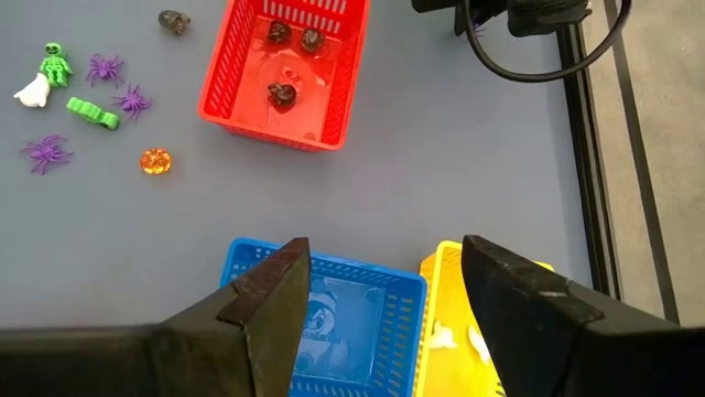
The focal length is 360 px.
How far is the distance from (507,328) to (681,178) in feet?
6.803

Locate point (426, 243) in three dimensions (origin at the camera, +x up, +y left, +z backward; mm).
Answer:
(-45, -74, -347)

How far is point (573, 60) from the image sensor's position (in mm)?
421

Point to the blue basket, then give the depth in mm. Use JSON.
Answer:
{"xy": [320, 297], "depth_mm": 312}

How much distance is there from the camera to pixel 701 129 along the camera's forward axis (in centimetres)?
165.3

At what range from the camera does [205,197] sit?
0.306m

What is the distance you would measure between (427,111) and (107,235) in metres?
0.315

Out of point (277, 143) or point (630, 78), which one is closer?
point (277, 143)

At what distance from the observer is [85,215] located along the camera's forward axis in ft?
0.925

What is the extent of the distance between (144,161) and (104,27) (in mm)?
133

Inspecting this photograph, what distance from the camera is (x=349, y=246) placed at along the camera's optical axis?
0.329 m

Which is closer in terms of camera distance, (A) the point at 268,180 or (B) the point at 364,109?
(A) the point at 268,180

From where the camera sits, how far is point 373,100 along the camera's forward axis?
364 mm

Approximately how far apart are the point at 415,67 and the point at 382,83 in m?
0.044

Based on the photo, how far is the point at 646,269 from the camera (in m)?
1.443

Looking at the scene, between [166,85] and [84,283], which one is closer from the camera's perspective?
[84,283]

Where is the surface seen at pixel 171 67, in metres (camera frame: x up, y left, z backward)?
(0.116, 0.162, -0.320)

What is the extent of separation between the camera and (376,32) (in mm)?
380
